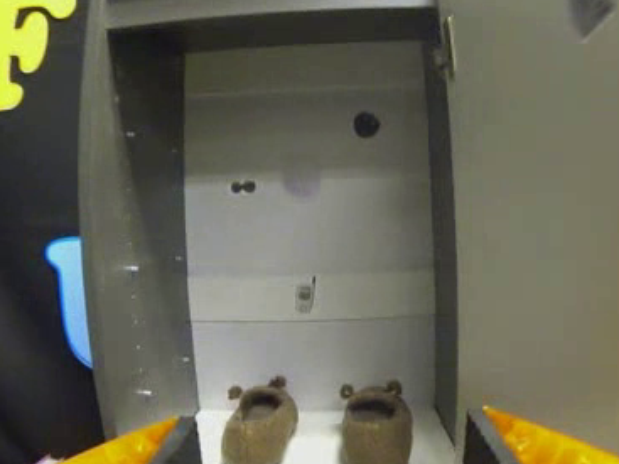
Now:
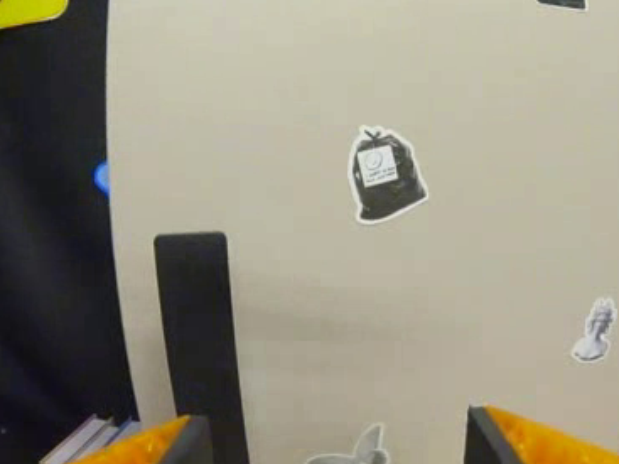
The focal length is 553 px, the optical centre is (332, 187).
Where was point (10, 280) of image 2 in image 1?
out of view
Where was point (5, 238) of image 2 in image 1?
out of view
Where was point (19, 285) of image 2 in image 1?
out of view
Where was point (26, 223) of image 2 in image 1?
out of view
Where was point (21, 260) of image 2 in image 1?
out of view
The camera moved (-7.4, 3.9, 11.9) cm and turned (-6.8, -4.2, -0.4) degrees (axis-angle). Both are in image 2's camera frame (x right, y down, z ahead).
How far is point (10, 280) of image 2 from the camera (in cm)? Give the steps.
Same point in image 1: out of view, so can't triangulate
Depth by eye ≈ 80.6 cm
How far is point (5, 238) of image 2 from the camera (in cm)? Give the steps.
Same point in image 1: out of view, so can't triangulate
Depth by eye ≈ 80.6 cm
